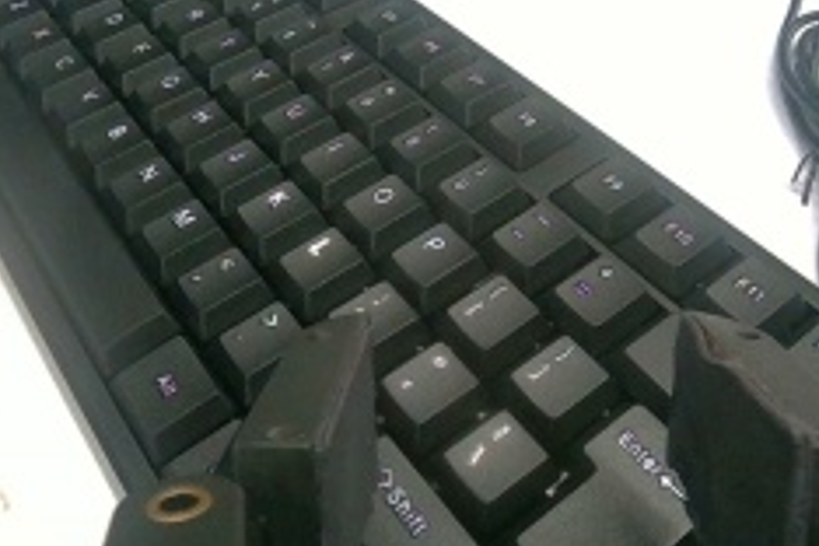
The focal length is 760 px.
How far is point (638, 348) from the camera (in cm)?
13.9
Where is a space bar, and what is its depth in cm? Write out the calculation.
Position in the image: (110, 302)
Opposite edges: (25, 235), (88, 198)
Apparent size = sqrt((88 - 25)**2 + (235 - 198)**2) = 73 px
True size ~ 1.6 cm
Distance = focal length * true size / apparent size = 760 * 1.6 / 73 = 16.7 cm
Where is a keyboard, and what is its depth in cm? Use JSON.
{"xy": [253, 159], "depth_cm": 17.6}
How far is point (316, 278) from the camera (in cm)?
15.4
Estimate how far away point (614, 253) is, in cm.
15.5
